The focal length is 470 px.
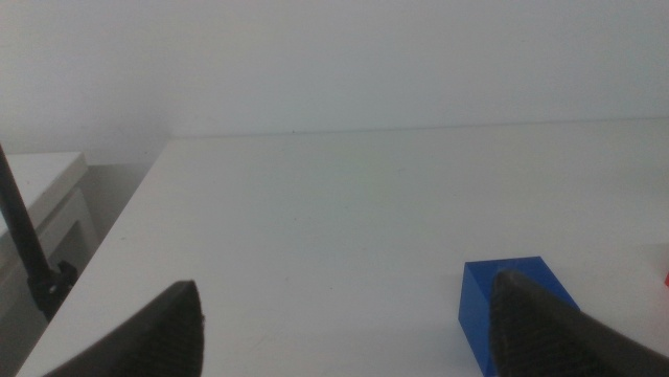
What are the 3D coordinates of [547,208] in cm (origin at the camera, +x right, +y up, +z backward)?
(20.3, -2.0, -45.2)

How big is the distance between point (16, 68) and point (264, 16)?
31.1 centimetres

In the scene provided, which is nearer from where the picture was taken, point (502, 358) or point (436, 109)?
point (502, 358)

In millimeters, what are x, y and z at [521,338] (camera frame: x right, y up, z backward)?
(40, -32, -101)

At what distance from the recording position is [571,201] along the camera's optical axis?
1.512 feet

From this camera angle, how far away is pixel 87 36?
0.560 metres

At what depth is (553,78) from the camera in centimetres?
60.3

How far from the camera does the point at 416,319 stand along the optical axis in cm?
33.5

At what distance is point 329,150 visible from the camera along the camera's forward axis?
0.582 metres

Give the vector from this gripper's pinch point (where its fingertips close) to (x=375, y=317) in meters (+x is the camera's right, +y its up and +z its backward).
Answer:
(0.026, -0.061, -0.219)

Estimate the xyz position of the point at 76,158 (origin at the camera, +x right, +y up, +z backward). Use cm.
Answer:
(-31.8, 3.6, -59.1)

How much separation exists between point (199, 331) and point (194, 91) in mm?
523

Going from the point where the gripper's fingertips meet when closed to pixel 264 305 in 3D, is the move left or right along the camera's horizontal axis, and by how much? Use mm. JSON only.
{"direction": "left", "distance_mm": 55}

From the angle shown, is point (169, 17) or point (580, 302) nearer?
point (580, 302)

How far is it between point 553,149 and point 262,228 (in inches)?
14.10

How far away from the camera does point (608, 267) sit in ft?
1.231

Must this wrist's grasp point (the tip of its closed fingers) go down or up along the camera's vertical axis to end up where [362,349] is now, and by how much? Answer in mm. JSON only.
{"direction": "down", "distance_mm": 76}

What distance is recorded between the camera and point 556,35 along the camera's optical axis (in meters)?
0.577

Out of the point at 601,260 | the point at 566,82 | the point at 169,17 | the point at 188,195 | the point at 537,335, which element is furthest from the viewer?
the point at 566,82

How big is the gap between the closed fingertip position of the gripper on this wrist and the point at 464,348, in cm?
22.2

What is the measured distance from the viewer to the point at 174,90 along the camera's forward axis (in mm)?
595

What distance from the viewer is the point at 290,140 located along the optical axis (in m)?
0.611

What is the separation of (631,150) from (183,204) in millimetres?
508

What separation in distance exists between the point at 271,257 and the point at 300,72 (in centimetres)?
27.4

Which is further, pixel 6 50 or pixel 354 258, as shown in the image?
pixel 6 50

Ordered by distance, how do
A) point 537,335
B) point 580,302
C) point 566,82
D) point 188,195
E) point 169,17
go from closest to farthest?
point 537,335
point 580,302
point 188,195
point 169,17
point 566,82

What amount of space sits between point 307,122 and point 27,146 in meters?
0.370
